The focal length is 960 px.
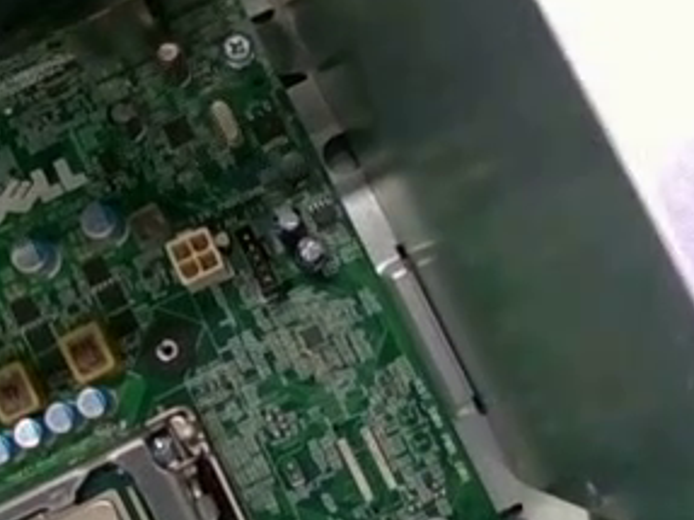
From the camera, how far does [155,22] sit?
0.214 meters

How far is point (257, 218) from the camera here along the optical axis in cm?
22.0

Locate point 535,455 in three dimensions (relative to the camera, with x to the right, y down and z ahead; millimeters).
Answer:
(36, 37, 180)

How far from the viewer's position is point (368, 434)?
0.696ft

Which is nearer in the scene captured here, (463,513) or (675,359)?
(675,359)

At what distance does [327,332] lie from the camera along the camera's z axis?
0.708 ft

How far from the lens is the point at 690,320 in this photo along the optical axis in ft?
0.252

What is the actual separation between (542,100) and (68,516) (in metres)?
0.155

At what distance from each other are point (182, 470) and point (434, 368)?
0.060m

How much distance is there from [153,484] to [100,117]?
8.4cm

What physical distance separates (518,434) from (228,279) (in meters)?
0.074

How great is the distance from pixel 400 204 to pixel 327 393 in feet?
0.150

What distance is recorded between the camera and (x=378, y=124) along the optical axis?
7.11 inches

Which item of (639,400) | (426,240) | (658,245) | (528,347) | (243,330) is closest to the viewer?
(658,245)

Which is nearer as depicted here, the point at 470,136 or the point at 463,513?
the point at 470,136

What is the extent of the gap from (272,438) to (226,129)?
0.231 ft

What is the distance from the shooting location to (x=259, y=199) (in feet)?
0.724

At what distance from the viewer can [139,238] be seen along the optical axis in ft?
0.705

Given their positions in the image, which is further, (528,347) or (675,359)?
(528,347)

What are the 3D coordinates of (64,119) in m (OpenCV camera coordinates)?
(-0.064, -0.032, 0.223)

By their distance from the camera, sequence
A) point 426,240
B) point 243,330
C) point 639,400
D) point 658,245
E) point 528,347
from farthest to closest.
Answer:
point 243,330, point 426,240, point 528,347, point 639,400, point 658,245

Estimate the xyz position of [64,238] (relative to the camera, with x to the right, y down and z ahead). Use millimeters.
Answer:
(-64, -5, 219)

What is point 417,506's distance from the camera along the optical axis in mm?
209
